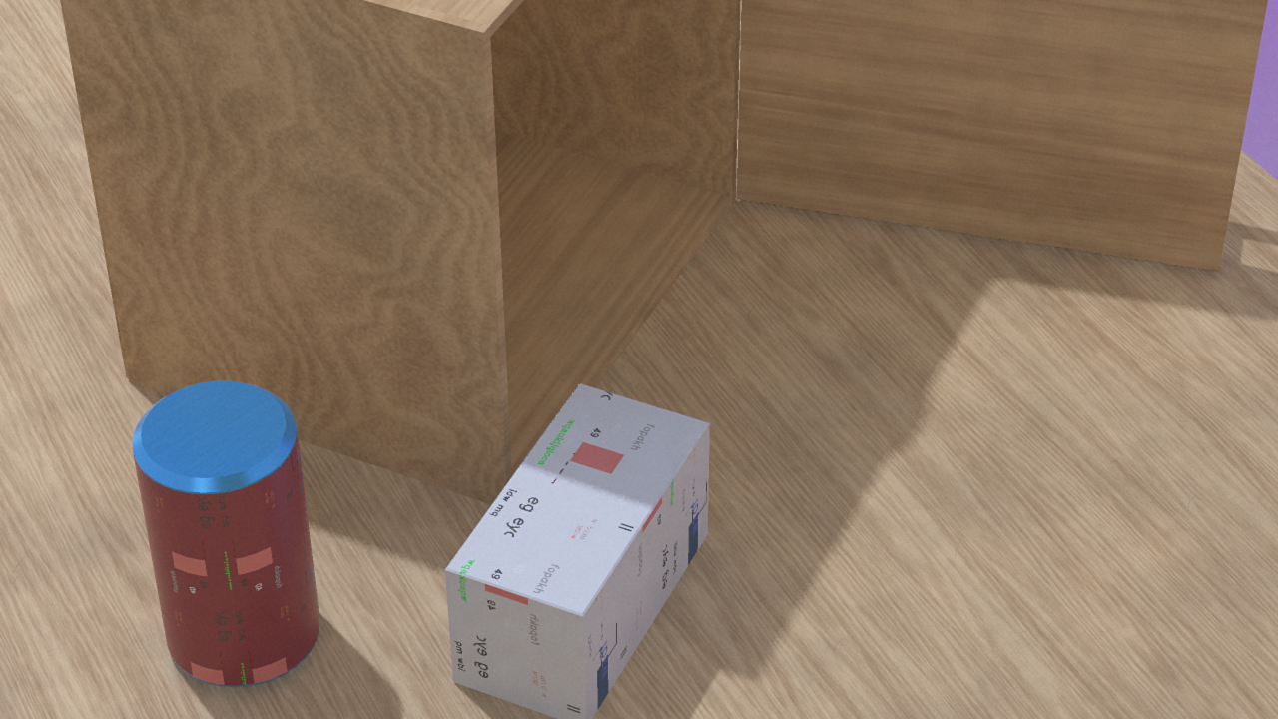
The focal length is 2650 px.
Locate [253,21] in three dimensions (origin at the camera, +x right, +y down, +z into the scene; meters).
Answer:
(-0.158, -0.139, 1.086)

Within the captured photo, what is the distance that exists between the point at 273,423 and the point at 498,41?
1.214ft

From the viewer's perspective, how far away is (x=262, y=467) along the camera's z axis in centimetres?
105.1

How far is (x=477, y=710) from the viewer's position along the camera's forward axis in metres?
1.11

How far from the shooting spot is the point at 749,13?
1.30m

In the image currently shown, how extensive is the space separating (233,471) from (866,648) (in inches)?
11.25

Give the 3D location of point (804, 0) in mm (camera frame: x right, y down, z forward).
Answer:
(80, -174, 1285)

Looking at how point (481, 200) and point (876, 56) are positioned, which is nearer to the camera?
point (481, 200)

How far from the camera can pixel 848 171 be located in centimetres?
134.5

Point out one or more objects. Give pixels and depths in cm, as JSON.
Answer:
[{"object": "box", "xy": [578, 554], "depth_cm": 108.6}]

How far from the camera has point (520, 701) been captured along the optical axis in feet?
3.65

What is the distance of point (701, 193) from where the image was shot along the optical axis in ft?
4.51

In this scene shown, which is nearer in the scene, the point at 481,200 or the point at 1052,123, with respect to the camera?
the point at 481,200

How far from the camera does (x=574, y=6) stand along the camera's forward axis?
133.9 centimetres

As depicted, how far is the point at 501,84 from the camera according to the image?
139.4cm

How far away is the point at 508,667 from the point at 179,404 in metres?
0.17

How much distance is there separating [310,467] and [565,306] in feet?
0.53

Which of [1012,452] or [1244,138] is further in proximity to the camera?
[1244,138]
